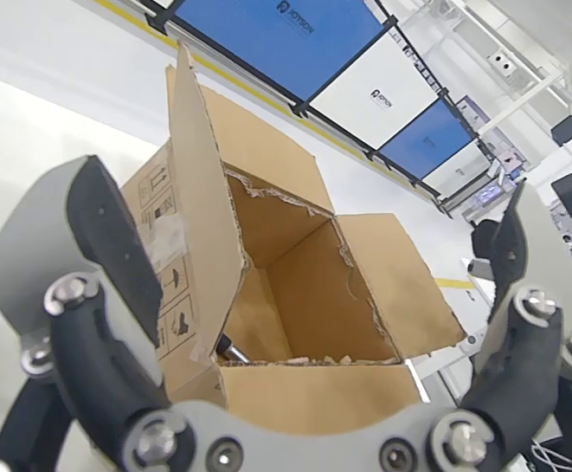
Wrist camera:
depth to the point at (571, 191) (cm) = 41
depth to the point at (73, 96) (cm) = 156
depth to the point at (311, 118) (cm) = 372
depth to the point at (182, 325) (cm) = 33
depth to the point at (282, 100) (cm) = 338
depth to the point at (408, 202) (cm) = 482
